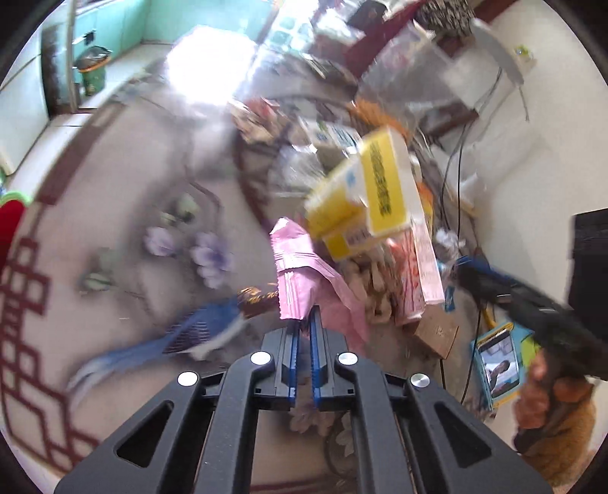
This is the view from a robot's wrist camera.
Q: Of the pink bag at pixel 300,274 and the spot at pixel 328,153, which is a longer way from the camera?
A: spot at pixel 328,153
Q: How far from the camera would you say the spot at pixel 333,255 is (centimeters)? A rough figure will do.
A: 20
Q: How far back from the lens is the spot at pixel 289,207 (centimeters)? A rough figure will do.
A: 25
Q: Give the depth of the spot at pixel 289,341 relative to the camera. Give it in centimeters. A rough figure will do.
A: 9
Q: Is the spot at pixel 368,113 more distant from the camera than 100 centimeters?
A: Nope.
